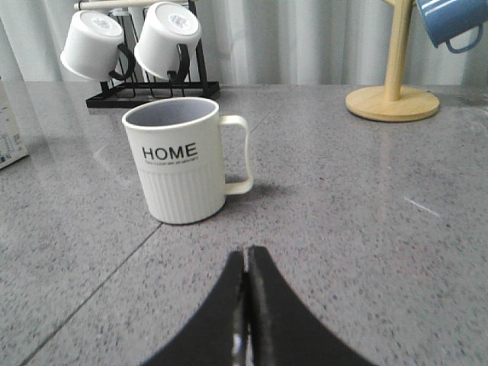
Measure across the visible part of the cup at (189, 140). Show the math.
Physical size ≈ 11.2 cm
Opposite edges: (177, 97), (212, 214)
Size in the image = √((212 - 177)² + (214 - 97)²) = 122 px
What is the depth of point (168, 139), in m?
0.29
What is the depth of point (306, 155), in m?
0.44
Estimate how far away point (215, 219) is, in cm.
34.3
